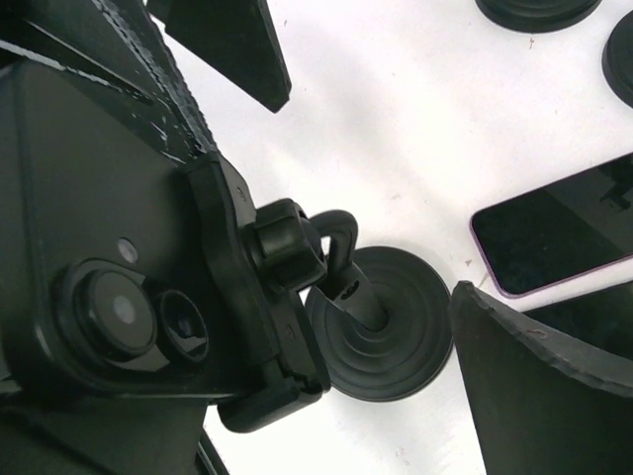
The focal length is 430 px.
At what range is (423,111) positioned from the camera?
0.365 m

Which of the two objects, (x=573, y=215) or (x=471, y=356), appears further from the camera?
(x=573, y=215)

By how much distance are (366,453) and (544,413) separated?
0.238m

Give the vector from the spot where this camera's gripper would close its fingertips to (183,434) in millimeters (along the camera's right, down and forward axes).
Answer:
(-42, 31, -39)

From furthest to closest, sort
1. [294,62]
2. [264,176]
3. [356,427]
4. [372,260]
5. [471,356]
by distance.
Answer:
[294,62]
[264,176]
[372,260]
[356,427]
[471,356]

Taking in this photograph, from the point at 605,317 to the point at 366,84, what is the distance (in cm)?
27.0

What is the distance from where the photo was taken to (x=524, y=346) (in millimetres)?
88

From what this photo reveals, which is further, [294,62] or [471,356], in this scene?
[294,62]

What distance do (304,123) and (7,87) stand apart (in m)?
0.333

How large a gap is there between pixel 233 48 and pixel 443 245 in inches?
8.02

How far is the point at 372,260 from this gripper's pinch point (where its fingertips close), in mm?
180

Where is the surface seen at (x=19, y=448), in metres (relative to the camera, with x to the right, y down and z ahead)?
(-0.039, 0.028, 0.059)

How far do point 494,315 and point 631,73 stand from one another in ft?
1.050

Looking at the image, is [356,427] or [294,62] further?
[294,62]

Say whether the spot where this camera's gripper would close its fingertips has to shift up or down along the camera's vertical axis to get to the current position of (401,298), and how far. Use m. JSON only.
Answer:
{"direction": "down", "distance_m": 0.025}

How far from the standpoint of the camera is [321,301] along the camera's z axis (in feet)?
1.053

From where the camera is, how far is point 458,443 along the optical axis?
27.5 centimetres

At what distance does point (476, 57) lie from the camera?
0.368m

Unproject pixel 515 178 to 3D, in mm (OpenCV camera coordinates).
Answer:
(155, -46, 323)

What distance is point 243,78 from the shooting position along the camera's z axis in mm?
209

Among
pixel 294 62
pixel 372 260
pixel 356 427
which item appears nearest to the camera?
pixel 356 427

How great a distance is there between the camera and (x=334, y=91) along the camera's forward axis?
39.7cm

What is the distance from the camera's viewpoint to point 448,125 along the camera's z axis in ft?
1.160

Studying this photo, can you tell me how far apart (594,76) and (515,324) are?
0.331 metres

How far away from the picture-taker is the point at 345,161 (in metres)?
0.369

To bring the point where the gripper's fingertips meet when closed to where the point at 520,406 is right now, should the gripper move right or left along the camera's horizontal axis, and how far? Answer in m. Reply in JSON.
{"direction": "right", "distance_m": 0.036}

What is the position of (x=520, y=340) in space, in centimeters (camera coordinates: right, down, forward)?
(4.5, 2.3, 9.1)
